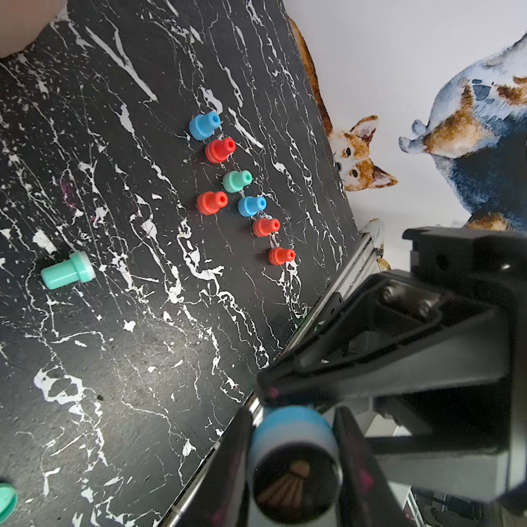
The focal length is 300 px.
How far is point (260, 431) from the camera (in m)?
0.085
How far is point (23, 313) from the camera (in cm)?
24.4
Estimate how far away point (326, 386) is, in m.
0.094
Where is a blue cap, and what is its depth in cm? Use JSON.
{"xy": [205, 123], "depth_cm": 35.7}
